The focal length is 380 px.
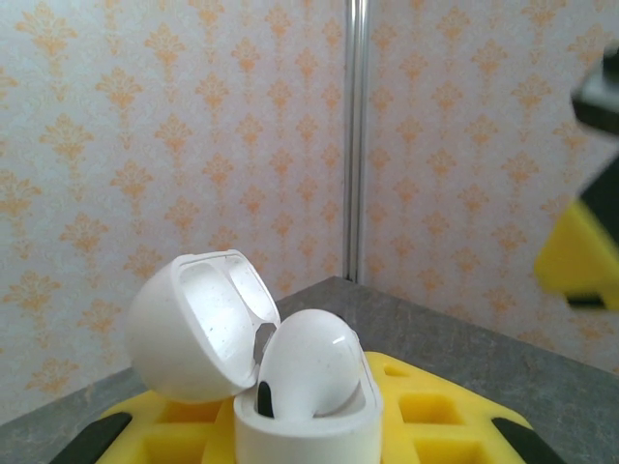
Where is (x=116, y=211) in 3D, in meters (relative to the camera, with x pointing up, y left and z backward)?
(0.030, 0.264, -0.531)

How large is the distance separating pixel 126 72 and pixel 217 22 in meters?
0.170

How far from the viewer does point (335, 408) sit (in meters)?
0.060

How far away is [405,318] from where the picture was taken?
72.0 centimetres

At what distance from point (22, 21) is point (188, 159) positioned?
0.248 metres

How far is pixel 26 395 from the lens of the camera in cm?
49.0

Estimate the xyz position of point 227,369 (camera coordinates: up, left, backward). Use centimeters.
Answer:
(-2.1, 1.2, -5.7)

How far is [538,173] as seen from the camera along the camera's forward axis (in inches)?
24.66

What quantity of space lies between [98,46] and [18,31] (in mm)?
81

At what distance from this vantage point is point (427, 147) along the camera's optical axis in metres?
0.749

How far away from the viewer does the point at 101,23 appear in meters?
0.474

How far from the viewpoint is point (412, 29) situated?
72.1cm

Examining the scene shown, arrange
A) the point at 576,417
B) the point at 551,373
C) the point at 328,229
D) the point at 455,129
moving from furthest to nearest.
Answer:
the point at 328,229 → the point at 455,129 → the point at 551,373 → the point at 576,417

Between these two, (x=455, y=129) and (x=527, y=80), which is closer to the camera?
(x=527, y=80)

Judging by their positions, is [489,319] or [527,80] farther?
[489,319]

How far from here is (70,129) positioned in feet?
1.548

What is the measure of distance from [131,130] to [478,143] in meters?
0.575
